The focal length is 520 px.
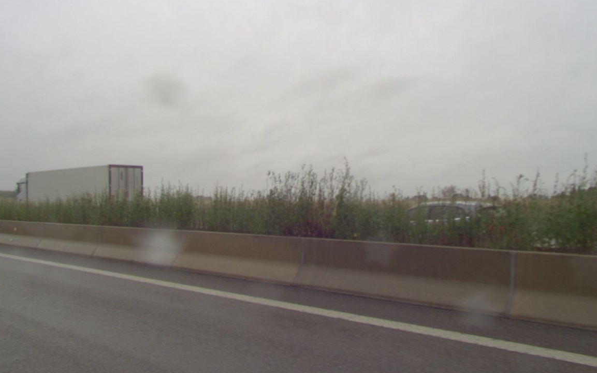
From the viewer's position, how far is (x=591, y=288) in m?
5.76

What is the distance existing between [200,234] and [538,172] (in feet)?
21.0

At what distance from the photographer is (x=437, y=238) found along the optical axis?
8024 millimetres

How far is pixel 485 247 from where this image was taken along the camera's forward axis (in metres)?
7.23

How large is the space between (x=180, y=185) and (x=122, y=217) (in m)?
2.84

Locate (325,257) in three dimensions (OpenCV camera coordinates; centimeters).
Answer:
(44, 111, 827)

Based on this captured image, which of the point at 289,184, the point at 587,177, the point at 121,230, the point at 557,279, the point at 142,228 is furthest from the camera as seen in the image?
the point at 142,228

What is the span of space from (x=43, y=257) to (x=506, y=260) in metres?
12.1

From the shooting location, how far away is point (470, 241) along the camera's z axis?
7.65 meters

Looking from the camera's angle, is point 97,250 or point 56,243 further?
point 56,243

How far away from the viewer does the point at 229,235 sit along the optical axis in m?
9.92

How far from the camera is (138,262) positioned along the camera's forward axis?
38.4ft

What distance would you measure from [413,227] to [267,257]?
2585 mm

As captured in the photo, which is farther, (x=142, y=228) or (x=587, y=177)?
(x=142, y=228)

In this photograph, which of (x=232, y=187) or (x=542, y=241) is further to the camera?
(x=232, y=187)

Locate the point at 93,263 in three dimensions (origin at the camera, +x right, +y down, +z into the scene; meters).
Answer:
(-4.95, 1.82, 12.65)

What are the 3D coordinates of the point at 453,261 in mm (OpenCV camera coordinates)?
(2068, 970, 6805)

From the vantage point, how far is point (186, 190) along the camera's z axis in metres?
12.5

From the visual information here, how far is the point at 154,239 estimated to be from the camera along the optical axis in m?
11.6

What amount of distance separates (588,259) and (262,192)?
6.74 meters

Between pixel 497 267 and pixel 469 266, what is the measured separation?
1.29 ft

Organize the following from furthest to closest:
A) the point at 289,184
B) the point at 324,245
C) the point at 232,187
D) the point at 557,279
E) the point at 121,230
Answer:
the point at 121,230 > the point at 232,187 > the point at 289,184 > the point at 324,245 > the point at 557,279

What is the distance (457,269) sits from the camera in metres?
6.77
